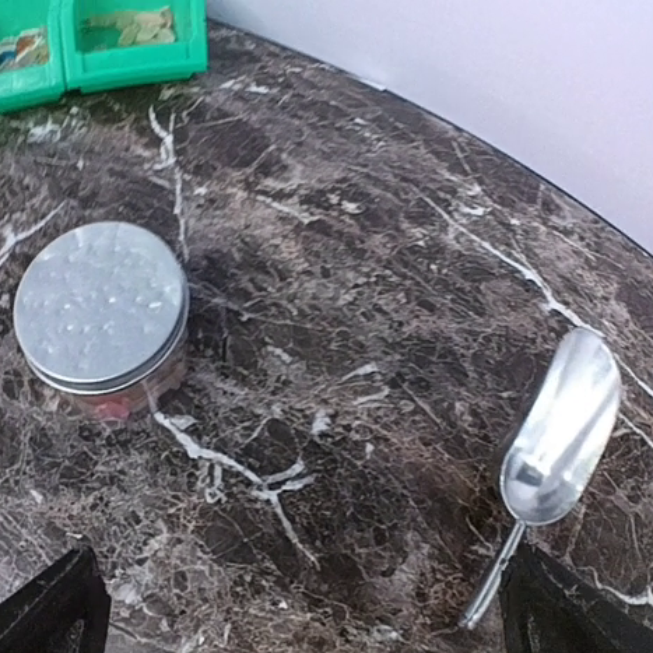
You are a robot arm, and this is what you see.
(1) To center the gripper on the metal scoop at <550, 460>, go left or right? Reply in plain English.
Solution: Horizontally, the metal scoop at <550, 460> is offset from the gripper to the right.
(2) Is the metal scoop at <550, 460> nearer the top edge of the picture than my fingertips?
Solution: Yes.
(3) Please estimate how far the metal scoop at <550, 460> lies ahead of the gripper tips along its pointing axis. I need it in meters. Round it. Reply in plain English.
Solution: Only counting the approach direction, the metal scoop at <550, 460> is forward of the fingertip plane by 0.11 m.
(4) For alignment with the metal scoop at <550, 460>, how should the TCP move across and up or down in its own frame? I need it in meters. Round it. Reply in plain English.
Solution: To center the metal scoop at <550, 460> on the tool axis, the gripper moves 0.13 m right and 0.07 m down.
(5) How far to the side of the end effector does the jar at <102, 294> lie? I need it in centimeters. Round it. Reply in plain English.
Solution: The side-to-side move that centers the gripper on the jar at <102, 294> is 9 cm left.
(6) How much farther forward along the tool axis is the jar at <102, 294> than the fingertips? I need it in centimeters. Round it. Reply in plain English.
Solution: Along the gripper's pointing direction, the jar at <102, 294> lies ahead of the fingertips by 13 cm.
